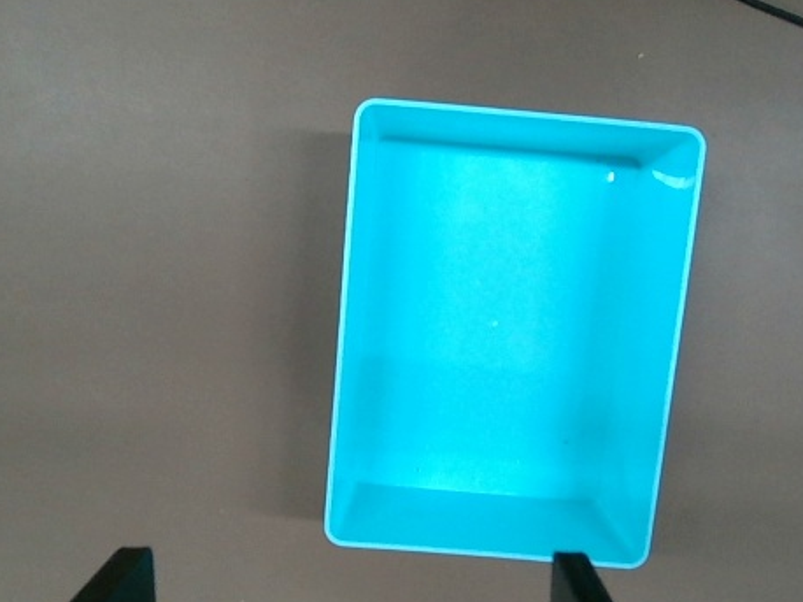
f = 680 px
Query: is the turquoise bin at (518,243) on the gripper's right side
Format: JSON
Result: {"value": true}
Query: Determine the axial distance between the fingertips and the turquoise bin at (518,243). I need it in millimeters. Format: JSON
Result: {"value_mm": 415}
